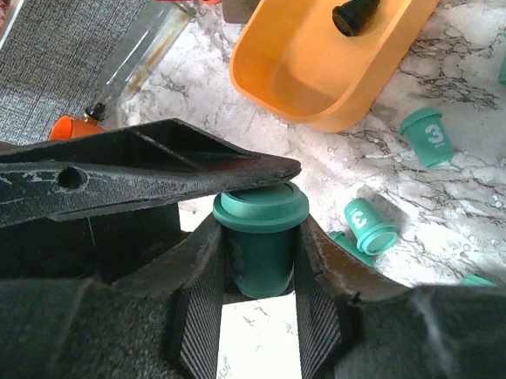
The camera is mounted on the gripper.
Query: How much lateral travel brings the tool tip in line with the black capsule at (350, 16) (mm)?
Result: 89 mm right, approximately.
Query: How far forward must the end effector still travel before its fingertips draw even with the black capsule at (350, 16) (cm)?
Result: 25.8 cm in the pointing direction.
